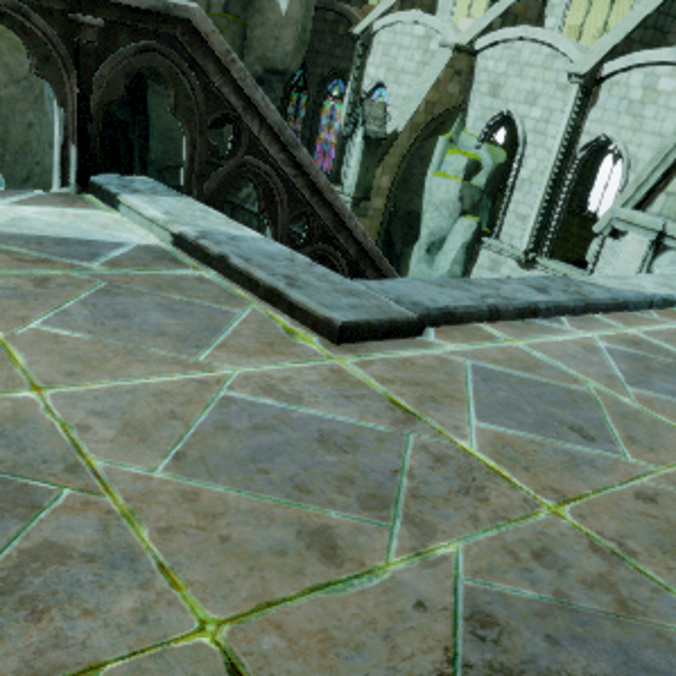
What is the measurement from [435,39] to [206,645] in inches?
1331

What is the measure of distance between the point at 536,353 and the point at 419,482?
5.88ft

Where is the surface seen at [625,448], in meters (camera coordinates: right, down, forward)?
(1.14, 0.46, 2.88)

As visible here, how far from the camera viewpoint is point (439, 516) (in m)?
2.10

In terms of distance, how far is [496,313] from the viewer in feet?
13.9

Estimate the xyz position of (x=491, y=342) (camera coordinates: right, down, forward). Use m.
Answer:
(0.80, 0.06, 3.87)

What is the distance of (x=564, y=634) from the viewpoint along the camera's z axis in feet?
5.53

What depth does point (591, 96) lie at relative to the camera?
27498 mm

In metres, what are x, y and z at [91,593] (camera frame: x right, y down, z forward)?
(-0.54, 0.56, 1.49)

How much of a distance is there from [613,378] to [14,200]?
12.0 feet

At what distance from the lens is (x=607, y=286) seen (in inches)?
215

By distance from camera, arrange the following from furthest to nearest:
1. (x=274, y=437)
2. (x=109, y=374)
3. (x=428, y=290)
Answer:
(x=428, y=290) > (x=109, y=374) > (x=274, y=437)

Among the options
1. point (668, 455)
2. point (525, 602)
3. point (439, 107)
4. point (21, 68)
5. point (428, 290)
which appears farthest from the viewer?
point (439, 107)

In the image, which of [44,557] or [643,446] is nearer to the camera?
[44,557]

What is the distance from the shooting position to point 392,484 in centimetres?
222

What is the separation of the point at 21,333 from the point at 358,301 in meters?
1.60

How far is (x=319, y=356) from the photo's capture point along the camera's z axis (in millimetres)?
3162

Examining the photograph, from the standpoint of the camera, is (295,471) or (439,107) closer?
(295,471)

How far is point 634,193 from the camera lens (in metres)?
11.5

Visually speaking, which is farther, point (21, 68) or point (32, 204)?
point (21, 68)

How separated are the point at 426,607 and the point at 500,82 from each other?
3094 centimetres

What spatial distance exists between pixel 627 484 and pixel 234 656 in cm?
172

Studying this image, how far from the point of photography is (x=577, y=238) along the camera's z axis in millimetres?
45701
